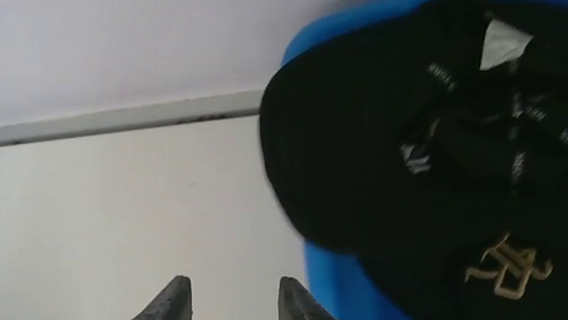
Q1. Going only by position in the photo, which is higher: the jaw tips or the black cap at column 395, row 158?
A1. The black cap at column 395, row 158 is higher in the photo.

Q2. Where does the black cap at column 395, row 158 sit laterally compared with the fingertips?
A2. That's 10.8 centimeters to the right.

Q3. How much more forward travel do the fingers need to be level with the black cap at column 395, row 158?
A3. The black cap at column 395, row 158 is 15.9 centimeters ahead.

